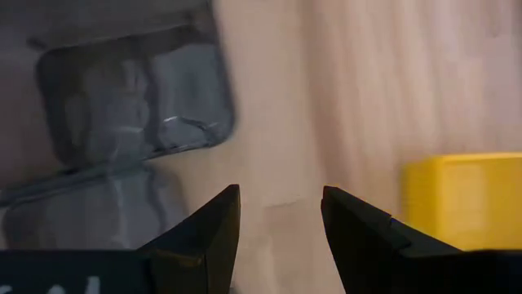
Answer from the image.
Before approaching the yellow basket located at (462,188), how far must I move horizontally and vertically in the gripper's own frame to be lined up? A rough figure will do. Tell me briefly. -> Go 0.22 metres right and 0.09 metres down.
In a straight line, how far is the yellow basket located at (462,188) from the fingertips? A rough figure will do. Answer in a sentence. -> The Euclidean distance from the gripper fingertips to the yellow basket located at (462,188) is 0.29 metres.
